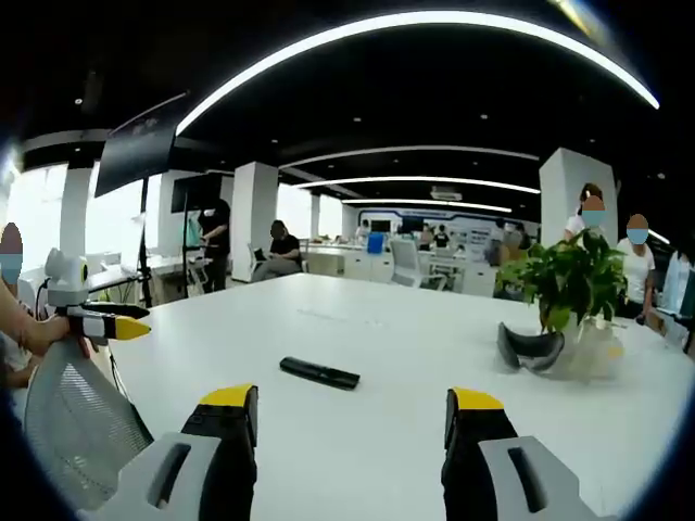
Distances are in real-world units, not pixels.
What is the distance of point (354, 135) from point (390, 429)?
3.36 metres

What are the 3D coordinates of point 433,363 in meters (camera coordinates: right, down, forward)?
(0.179, 0.175, 0.435)

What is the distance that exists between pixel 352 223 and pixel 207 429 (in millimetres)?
4772

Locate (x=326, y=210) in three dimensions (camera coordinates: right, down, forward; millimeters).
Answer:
(-459, -1445, 4623)

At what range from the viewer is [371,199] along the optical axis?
4670 millimetres

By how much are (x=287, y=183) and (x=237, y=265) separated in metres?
2.05

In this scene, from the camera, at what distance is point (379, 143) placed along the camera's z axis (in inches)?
118.24

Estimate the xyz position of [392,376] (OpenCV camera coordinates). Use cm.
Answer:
(8.1, 17.9, 39.2)

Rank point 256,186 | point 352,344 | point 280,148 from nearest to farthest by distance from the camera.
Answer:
point 352,344
point 280,148
point 256,186

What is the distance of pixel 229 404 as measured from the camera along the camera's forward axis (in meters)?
0.08

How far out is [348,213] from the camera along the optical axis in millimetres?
4702

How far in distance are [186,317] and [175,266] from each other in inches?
65.21

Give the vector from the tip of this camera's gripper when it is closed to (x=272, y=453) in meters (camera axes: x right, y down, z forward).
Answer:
(-0.103, 0.153, 0.078)

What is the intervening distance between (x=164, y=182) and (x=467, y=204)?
599.9cm

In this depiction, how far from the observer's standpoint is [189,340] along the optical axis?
1.481ft

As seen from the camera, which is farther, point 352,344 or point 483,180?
point 483,180

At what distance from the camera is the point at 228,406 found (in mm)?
80

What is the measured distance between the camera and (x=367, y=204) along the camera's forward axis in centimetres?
468.8

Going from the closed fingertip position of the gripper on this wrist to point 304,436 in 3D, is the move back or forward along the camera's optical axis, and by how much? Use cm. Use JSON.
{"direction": "forward", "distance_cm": 11.4}

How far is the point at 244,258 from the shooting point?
3749mm

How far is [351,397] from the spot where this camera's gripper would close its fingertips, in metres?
0.24

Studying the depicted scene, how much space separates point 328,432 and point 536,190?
16.696 feet

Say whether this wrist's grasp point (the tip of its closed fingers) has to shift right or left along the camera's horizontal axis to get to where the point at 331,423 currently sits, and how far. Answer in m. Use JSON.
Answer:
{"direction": "left", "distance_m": 0.034}

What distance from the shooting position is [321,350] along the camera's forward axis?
0.48 meters

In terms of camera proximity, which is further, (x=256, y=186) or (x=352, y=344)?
(x=256, y=186)

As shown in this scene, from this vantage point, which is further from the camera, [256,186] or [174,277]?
[256,186]

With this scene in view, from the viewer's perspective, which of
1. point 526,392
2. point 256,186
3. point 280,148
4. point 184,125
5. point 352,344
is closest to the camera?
point 526,392
